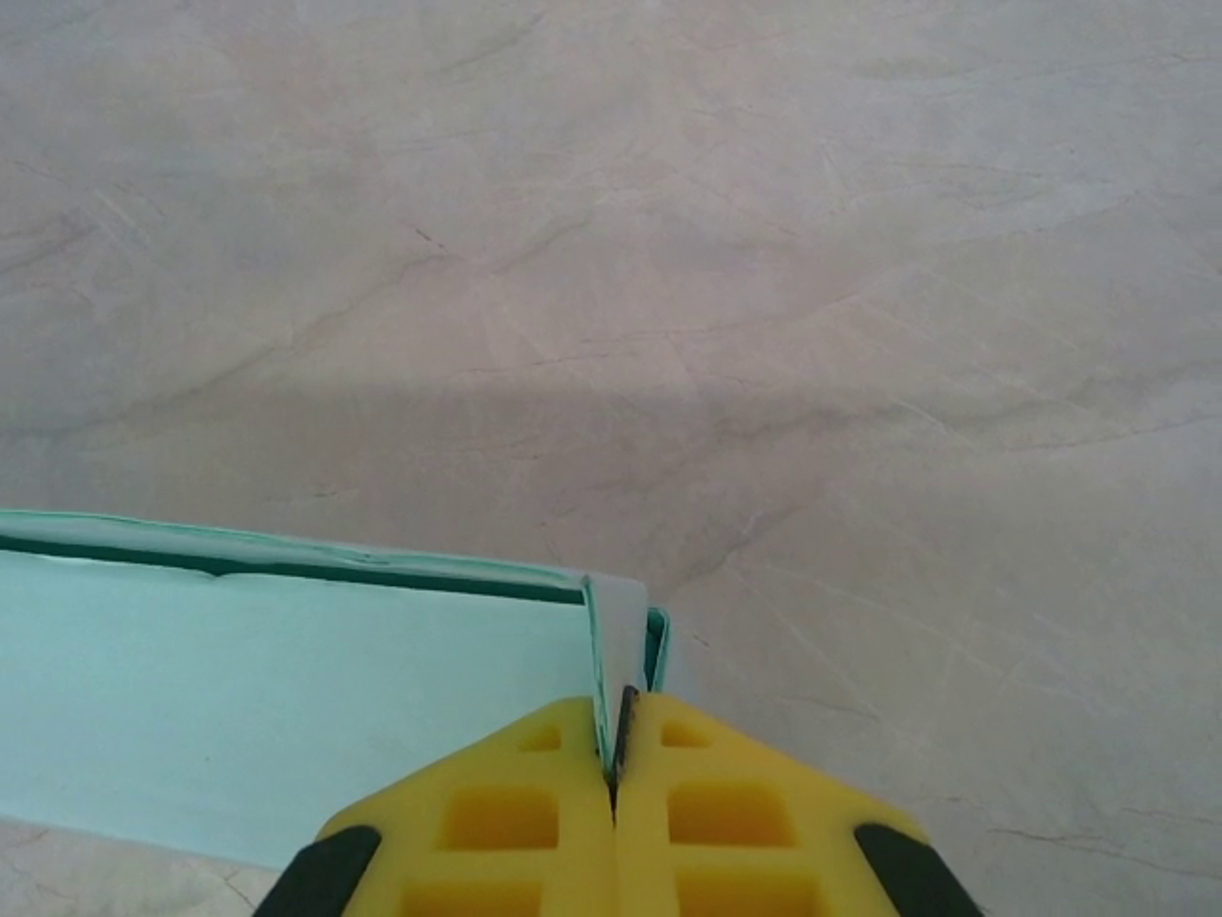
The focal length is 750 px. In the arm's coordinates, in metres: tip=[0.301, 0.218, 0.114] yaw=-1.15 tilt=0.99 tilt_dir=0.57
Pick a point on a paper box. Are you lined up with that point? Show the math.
Paper box: at (289, 709)
Where the gripper would land if it went straight down: (711, 810)
Gap right in the picture: about -0.044 m
Gap up in the picture: about 0.005 m
Picture right, in the arm's axes = (cos(yaw), sin(yaw)) = (cos(-1.15), sin(-1.15)) = (0.408, -0.913)
Picture up, in the arm's axes = (-sin(yaw), cos(yaw)) = (0.913, 0.408)
Move = gap right * picture right + gap up * picture up = -0.044 * (0.408, -0.913) + 0.005 * (0.913, 0.408) = (-0.013, 0.042) m
New position = tip + move = (0.301, 0.218) + (-0.013, 0.042) = (0.288, 0.260) m
Length of the move = sqrt((-0.013)^2 + 0.042^2) = 0.044 m
Lined up (within 0.02 m)? 0.044 >= 0.02, so no
